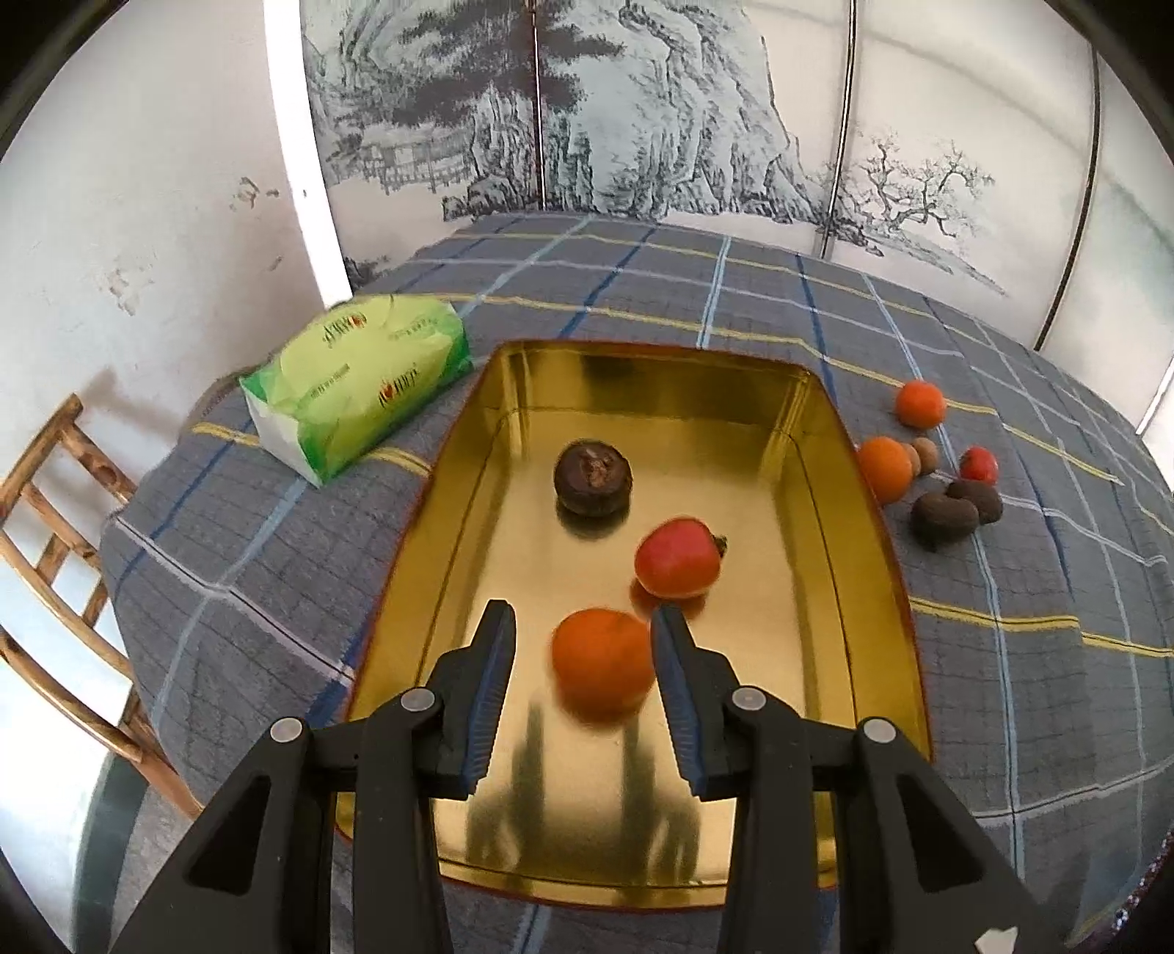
Since the green packet near (365, 365) won't move, the orange near (886, 468) must go to the left in the image to meet it.
In image terms, the vertical direction the green packet near (365, 365) must move to reach the red fruit near (679, 558) is down.
Which way the red fruit near (679, 558) moves to reach the orange near (886, 468), left or right in the image: right.
The dark fruit near (593, 475) is placed, relative to the green packet near (365, 365), to the right in this shot.
